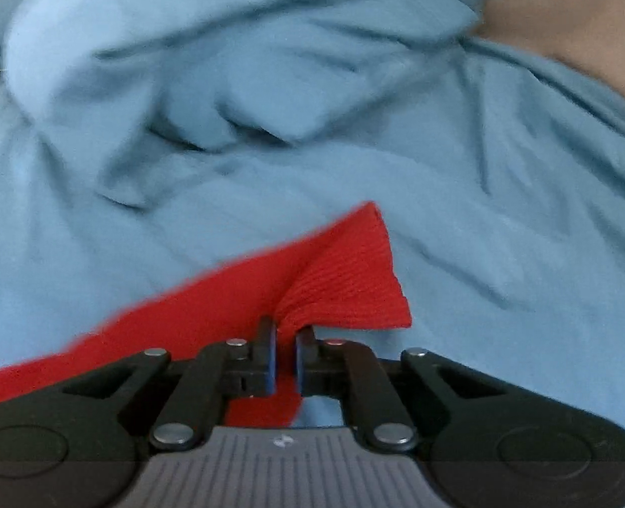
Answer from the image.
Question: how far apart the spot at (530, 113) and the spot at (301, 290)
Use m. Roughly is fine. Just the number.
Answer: 0.31

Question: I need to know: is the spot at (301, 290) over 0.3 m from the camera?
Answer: Nope

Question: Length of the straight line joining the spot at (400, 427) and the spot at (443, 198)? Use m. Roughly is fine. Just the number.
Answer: 0.18

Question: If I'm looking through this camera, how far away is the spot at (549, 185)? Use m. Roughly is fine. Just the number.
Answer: 0.23

